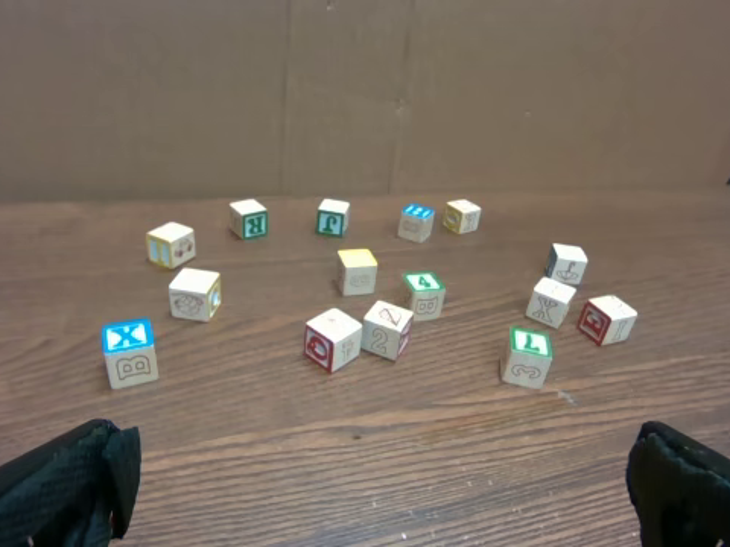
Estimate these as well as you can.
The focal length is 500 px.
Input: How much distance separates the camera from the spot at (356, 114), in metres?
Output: 0.614m.
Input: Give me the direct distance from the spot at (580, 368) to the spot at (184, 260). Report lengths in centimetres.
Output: 35.8cm.
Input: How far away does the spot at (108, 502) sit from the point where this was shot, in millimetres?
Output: 92mm.
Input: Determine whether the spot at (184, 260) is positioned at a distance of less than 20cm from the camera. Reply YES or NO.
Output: NO.
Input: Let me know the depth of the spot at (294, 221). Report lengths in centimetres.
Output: 57.1cm.
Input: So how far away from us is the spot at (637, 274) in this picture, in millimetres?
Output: 548mm.
